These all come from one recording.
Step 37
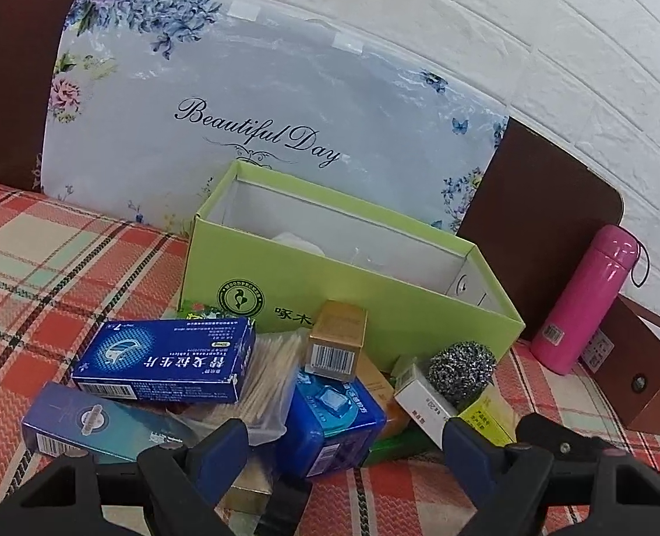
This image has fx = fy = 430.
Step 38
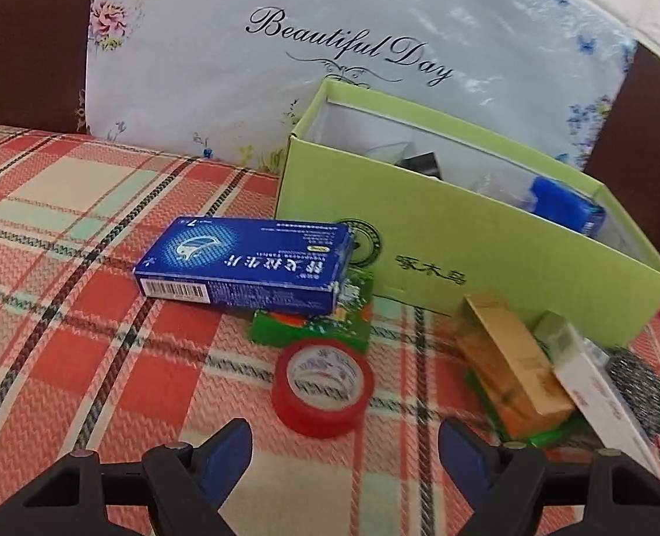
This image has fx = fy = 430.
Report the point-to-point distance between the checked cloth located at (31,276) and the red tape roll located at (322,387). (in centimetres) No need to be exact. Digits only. 18
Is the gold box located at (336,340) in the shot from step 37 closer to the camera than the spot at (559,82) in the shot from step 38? yes
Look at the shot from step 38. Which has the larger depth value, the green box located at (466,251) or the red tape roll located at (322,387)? green box
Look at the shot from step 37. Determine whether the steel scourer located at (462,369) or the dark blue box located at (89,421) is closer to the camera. dark blue box
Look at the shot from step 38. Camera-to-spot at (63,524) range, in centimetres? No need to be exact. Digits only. 5
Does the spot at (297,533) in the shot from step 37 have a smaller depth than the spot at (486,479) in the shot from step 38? no
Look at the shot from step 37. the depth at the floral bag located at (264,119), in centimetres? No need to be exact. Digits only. 41
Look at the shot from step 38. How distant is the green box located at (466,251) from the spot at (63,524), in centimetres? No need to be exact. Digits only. 23
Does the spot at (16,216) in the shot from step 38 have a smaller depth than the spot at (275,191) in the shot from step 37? yes
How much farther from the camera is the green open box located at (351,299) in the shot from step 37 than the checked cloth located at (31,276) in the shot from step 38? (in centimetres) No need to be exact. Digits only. 11
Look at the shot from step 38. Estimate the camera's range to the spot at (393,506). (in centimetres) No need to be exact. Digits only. 16
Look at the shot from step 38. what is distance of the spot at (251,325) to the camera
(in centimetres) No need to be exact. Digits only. 23
